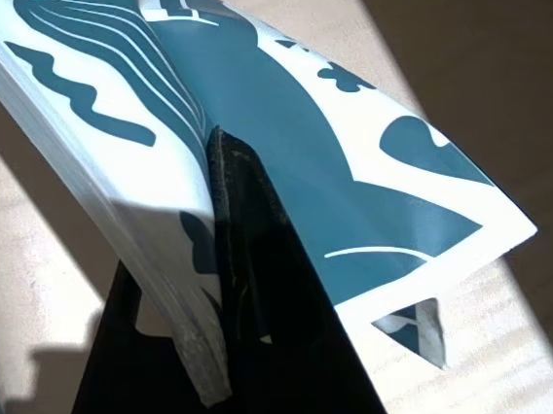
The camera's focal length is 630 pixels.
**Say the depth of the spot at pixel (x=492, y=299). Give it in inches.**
10.8 inches

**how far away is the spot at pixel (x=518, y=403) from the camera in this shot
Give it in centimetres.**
26.7 centimetres

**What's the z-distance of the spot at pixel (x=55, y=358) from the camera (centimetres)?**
23.3 centimetres

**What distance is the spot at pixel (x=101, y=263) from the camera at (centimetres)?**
24.2 centimetres

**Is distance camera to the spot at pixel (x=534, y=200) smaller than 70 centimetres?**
yes

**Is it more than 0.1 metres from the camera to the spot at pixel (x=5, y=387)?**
yes

